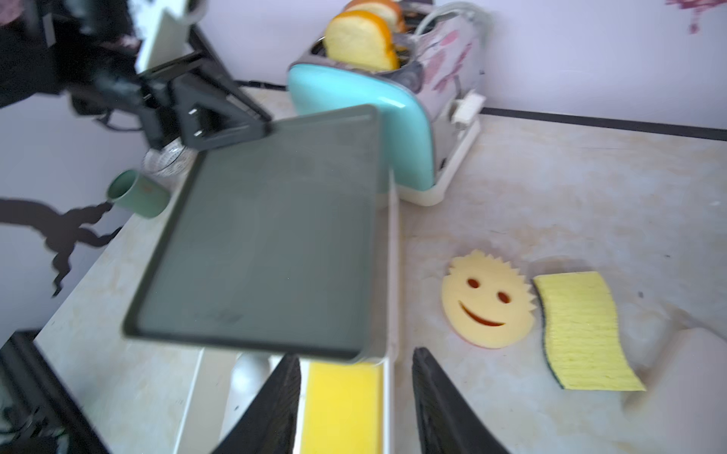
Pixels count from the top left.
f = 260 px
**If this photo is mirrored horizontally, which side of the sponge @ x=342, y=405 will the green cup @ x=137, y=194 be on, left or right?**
right

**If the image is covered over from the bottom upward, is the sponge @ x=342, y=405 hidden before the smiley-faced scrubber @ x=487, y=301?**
yes

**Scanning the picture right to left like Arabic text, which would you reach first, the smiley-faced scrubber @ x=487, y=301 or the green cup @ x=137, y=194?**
the smiley-faced scrubber

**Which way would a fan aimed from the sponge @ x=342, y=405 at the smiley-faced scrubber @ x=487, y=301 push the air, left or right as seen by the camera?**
right

